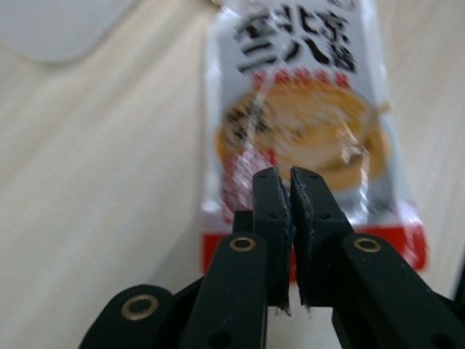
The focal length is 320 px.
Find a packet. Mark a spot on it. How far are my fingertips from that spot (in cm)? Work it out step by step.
Where the fingertips would meet: pixel (284, 195), depth ≈ 11.4 cm
Packet: pixel (298, 112), depth ≈ 13.8 cm
Ahead = object depth - fingertip depth = 13.8 - 11.4 = 2.4 cm
Right of the fingertips ≈ 0.8 cm
Down from the fingertips ≈ -3.5 cm
Straight-line distance = √(ahead² + right² + down²) = √(2.4² + 0.8² + (-3.5)²) = 4.3 cm
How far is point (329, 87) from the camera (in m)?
0.144
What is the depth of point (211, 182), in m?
0.136
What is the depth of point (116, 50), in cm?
16.1
